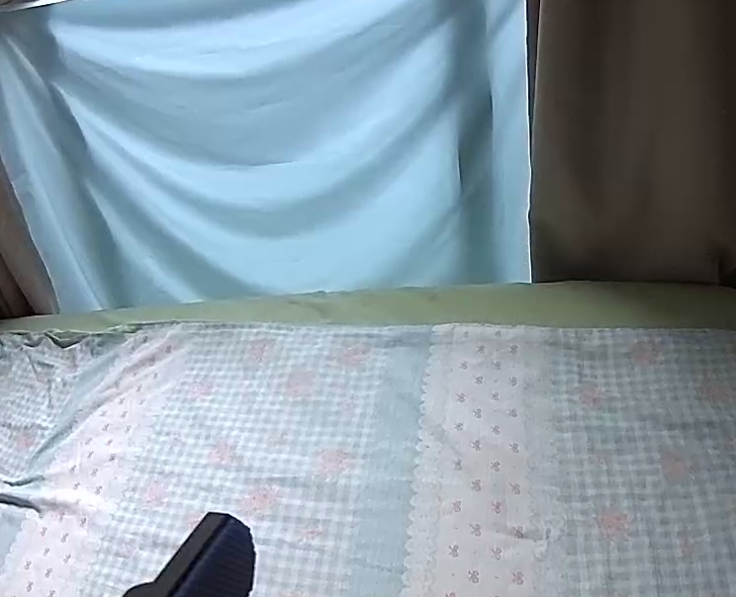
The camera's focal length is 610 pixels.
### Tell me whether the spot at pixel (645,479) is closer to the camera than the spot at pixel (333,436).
Yes

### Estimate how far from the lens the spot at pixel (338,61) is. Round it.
About 108 cm

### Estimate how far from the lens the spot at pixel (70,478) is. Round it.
About 85 cm

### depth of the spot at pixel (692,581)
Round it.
About 52 cm

